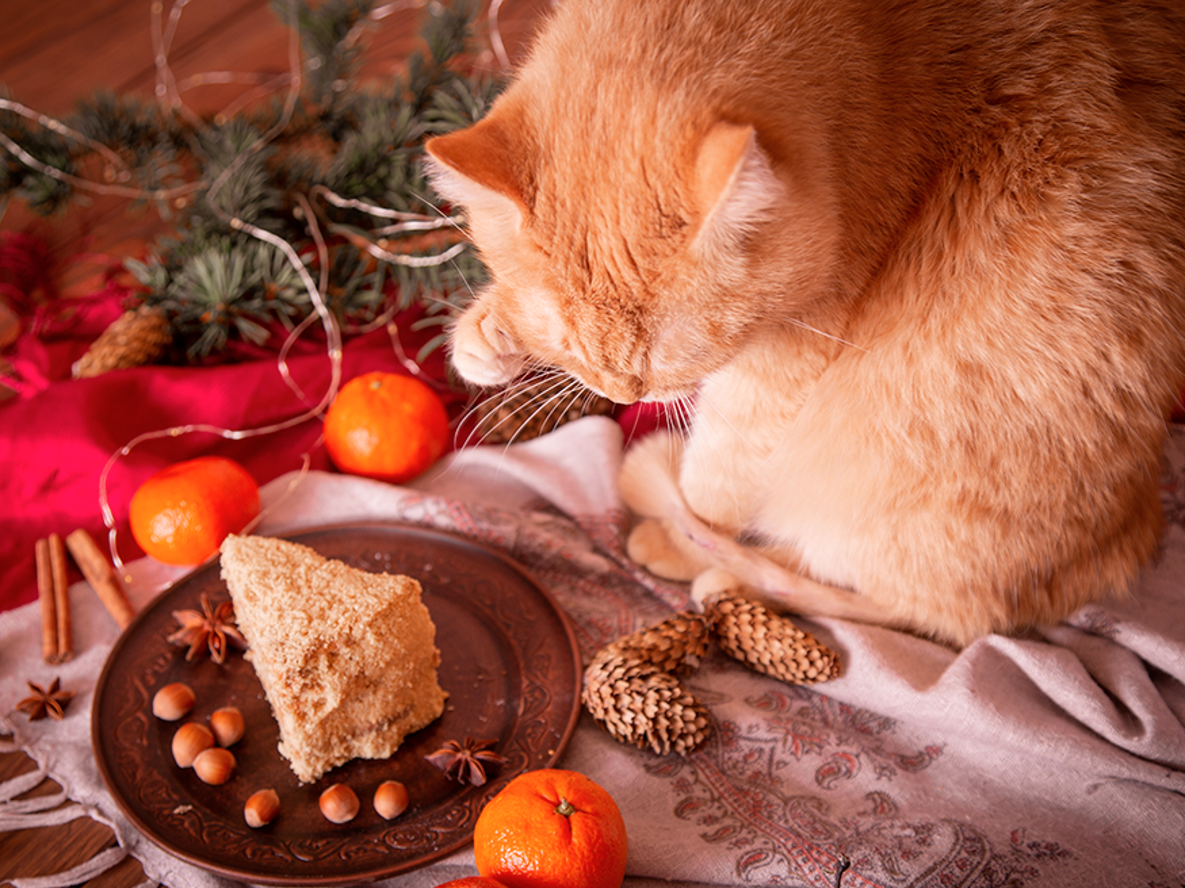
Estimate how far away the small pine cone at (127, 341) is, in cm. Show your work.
Edge pixels: (71, 366), (170, 327)
True span ≈ 5.7 cm
Span in the image = √((170 − 71)² + (366 − 327)²) = 106 px
Focal length ≈ 1410 px
Depth = focal length × true span / span in the image = 1410 × 5.7 / 106 = 75.8 cm
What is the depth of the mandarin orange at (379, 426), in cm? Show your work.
Edge pixels: (323, 426), (449, 427)
True span ≈ 6.4 cm
Span in the image = √((449 − 323)² + (427 − 426)²) = 126 px
Depth = focal length × true span / span in the image = 1410 × 6.4 / 126 = 71.6 cm
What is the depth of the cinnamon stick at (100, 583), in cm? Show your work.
Edge pixels: (71, 532), (131, 621)
True span ≈ 5.1 cm
Span in the image = √((131 − 71)² + (621 − 532)²) = 107 px
Depth = focal length × true span / span in the image = 1410 × 5.1 / 107 = 67.2 cm
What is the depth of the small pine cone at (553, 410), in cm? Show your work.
Edge pixels: (479, 435), (606, 397)
True span ≈ 7.2 cm
Span in the image = √((606 − 479)² + (435 − 397)²) = 133 px
Depth = focal length × true span / span in the image = 1410 × 7.2 / 133 = 76.3 cm
